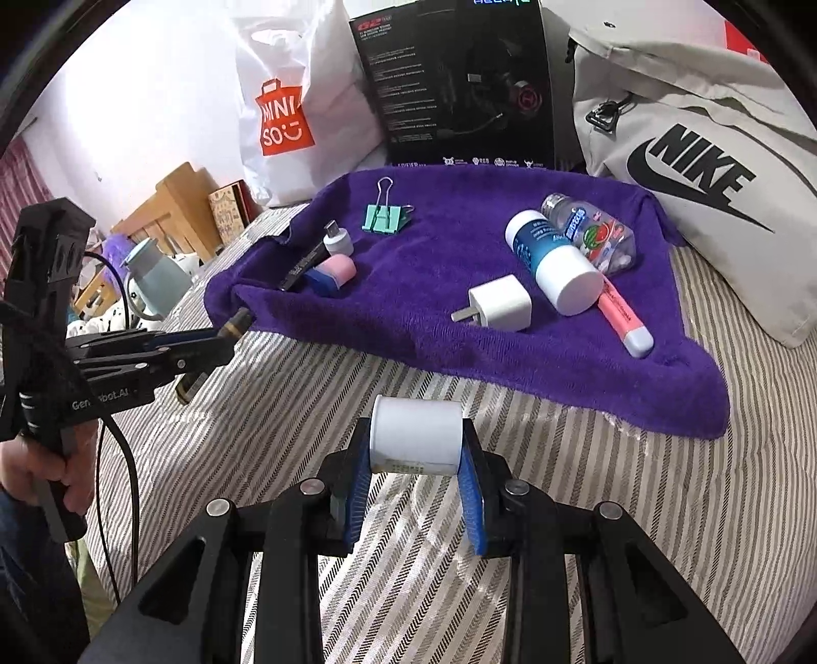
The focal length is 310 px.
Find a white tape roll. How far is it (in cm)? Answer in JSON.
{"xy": [415, 436], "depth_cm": 10.1}
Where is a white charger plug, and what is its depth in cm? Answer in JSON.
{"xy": [500, 303], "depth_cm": 16.2}
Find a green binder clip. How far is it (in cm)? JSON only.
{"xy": [384, 217], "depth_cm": 27.4}
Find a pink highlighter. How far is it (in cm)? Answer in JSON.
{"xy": [633, 333], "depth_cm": 14.6}
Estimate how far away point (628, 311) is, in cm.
15.5
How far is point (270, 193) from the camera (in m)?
0.389
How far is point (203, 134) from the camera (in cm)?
51.6
